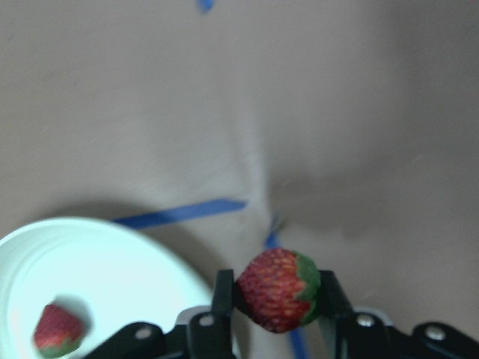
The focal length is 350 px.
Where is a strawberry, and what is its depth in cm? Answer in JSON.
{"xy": [279, 290], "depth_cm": 13.2}
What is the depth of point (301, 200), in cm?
21.6
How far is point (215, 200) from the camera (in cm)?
22.4
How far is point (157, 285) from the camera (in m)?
0.237
